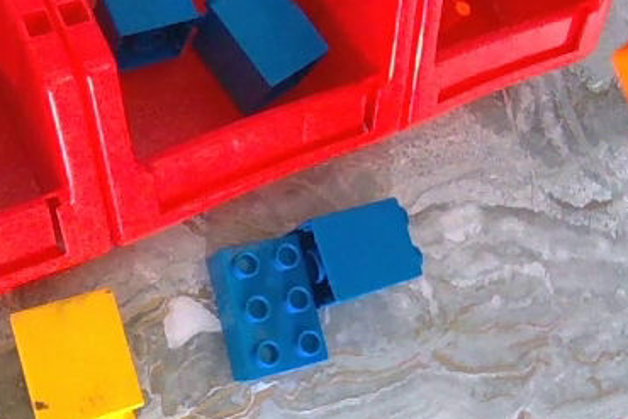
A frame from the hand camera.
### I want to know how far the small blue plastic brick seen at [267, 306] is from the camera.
23.5 centimeters

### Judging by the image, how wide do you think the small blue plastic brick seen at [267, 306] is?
3.3 centimeters

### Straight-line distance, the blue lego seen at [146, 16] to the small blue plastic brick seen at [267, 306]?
11.1 centimeters

